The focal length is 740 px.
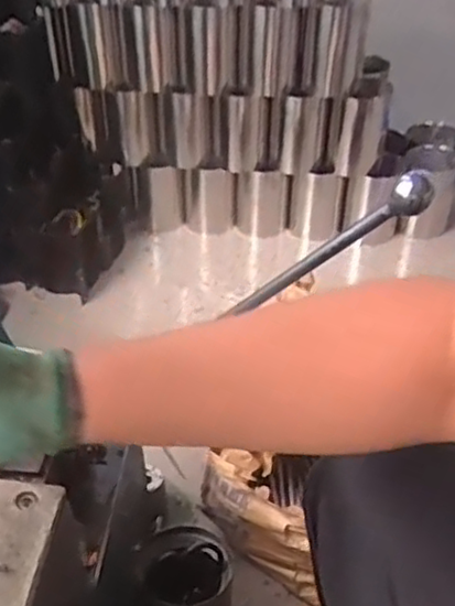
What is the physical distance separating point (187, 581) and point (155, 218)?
1.087 m

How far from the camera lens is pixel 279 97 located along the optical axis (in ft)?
5.343

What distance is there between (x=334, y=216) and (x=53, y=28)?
0.709 metres

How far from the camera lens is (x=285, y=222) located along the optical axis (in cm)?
180.3

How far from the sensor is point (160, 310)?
1.524m

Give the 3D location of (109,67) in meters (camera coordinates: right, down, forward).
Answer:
(-0.249, -0.472, 1.641)

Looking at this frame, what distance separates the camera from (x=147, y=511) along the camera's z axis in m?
1.106

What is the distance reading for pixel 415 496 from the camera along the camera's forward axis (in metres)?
0.513

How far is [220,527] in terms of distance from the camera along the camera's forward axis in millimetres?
1034

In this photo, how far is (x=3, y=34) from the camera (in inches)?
59.61

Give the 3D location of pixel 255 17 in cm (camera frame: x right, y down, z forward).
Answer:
(4.4, -51.8, 152.8)

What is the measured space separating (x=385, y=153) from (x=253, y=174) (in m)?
0.281

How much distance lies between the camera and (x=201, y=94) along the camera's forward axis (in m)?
1.630

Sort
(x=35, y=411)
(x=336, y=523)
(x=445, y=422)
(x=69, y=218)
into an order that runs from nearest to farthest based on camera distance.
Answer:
1. (x=35, y=411)
2. (x=445, y=422)
3. (x=336, y=523)
4. (x=69, y=218)

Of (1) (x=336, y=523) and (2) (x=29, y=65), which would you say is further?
(2) (x=29, y=65)

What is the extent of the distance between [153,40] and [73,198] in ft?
1.140

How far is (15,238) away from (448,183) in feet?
3.079

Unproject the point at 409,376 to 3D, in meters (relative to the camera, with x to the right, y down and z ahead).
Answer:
(0.102, 0.043, 0.428)

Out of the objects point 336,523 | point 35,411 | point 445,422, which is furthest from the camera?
point 336,523

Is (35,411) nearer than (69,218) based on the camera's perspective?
Yes

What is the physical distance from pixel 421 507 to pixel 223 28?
122.7 cm

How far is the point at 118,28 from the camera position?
5.253 feet

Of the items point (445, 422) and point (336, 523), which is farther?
point (336, 523)
